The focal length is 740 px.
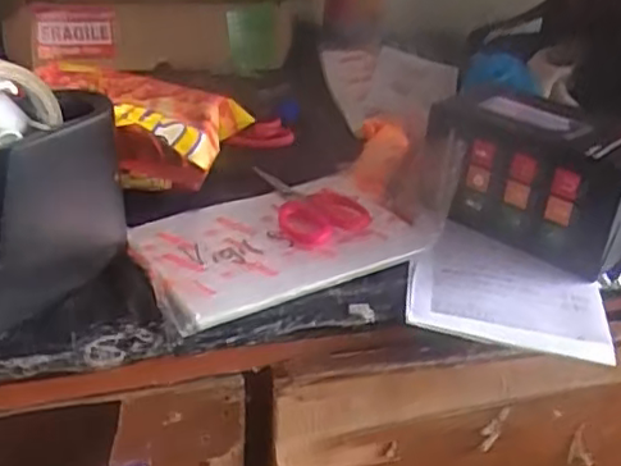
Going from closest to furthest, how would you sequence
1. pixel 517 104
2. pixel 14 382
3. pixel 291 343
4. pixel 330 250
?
pixel 14 382 < pixel 291 343 < pixel 330 250 < pixel 517 104

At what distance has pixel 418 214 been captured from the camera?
543 mm

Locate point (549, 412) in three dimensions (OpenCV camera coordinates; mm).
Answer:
(160, 120, 498)

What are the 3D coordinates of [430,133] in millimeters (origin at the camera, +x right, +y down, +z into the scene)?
(91, -75, 565)

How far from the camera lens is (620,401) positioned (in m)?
0.513

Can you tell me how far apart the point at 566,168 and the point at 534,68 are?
0.864 feet

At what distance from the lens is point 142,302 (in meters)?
0.436

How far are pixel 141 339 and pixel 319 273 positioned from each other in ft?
0.393

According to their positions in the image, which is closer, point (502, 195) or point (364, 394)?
point (364, 394)

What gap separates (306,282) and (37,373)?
0.538ft

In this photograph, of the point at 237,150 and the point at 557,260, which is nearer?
the point at 557,260

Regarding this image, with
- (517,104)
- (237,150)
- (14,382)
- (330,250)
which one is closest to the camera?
(14,382)

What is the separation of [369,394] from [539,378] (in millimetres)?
117

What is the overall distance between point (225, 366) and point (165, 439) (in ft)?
0.188

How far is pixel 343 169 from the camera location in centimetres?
58.3

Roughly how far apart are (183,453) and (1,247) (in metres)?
0.164

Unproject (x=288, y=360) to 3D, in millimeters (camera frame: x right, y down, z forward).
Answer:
(-13, 78, 453)

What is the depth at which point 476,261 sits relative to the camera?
0.510 m

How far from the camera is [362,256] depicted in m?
0.490

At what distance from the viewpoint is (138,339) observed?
414mm

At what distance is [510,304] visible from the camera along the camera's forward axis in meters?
0.474

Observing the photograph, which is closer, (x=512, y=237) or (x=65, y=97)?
(x=65, y=97)

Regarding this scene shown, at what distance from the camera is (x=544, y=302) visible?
477 mm
